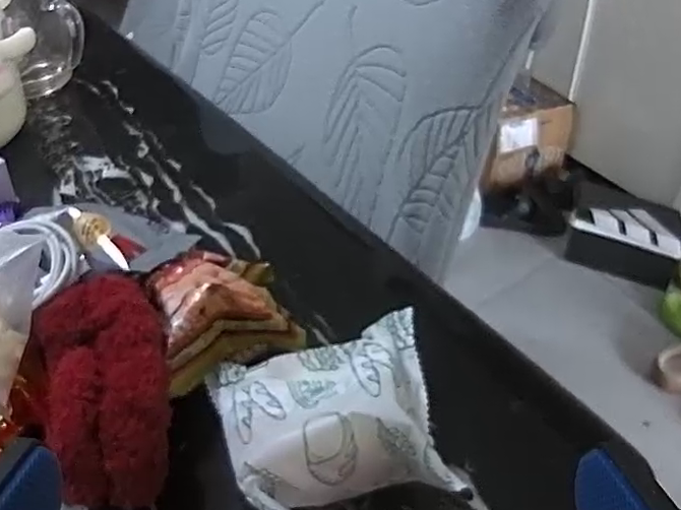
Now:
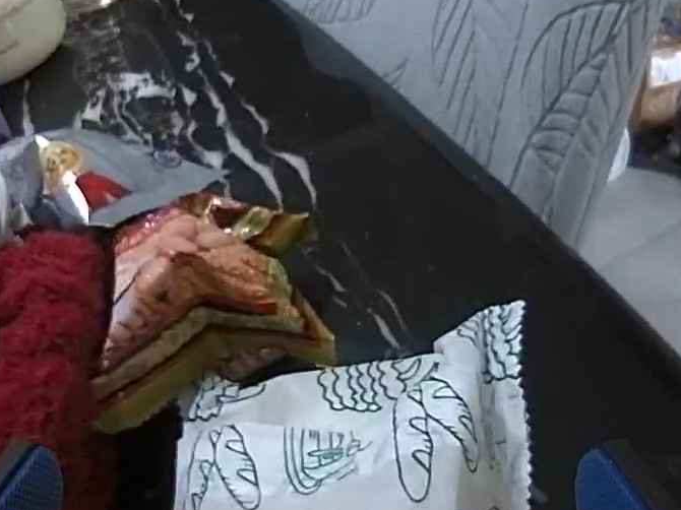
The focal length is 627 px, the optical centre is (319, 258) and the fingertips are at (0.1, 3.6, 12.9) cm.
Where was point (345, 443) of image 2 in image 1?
[324, 384]
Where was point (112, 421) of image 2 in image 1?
[172, 390]
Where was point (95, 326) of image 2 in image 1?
[161, 330]
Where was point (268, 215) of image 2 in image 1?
[242, 264]
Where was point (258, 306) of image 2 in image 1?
[260, 315]
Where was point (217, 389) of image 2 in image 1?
[233, 368]
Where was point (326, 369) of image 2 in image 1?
[300, 351]
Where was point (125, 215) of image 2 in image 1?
[153, 264]
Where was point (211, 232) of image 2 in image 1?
[223, 272]
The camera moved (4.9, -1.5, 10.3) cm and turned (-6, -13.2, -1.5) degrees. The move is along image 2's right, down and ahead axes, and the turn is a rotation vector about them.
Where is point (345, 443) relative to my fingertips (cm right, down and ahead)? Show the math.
Match in image 1: (324, 384)
Lens distortion: small
Corrected for the turn = (324, 384) rotated by (6, 13.2, 1.5) degrees = (468, 321)
Shift in x = 468 - 345 = 123 px
Pixels from centre = 468 - 319 = 149 px
Depth = (focal length * move right - pixels from centre * move ahead) / shift = (627 * 4.9 - 149 * 10.3) / 123 = (3072.3 - 1534.7) / 123 = 1537.6 / 123 = 12.5 cm
Right of the camera = (x - centre x) * depth / focal length = (345 - 319) * 12.5 / 627 = 0.5 cm
Down from the camera = (y - centre y) * depth / focal length = (443 - 258) * 12.5 / 627 = 3.7 cm
From the fingertips = (right, down, depth) - fingertips = (0.5, 3.7, 12.5) - (0.1, 3.6, 12.9) = (0.4, 0.1, -0.4) cm
Between the fingers? yes
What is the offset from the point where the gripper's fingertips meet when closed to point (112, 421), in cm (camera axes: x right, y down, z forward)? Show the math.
Match in image 1: (172, 390)
Lens distortion: large, but it mostly cancels out here
Corrected for the turn = (172, 390) rotated by (6, 13.2, 1.5) degrees = (318, 318)
Shift in x = 318 - 112 = 206 px
Pixels from centre = 318 - 319 = -1 px
Depth = (focal length * move right - pixels from centre * move ahead) / shift = (627 * 4.9 - (-1) * 10.3) / 206 = (3072.3 - (-10.3)) / 206 = 3082.6 / 206 = 15.0 cm
Right of the camera: about -5.3 cm
Down from the camera: about 4.1 cm
From the fingertips = (right, down, depth) - fingertips = (-5.3, 4.1, 15.0) - (0.1, 3.6, 12.9) = (-5.4, 0.5, 2.1) cm
Between the fingers? no
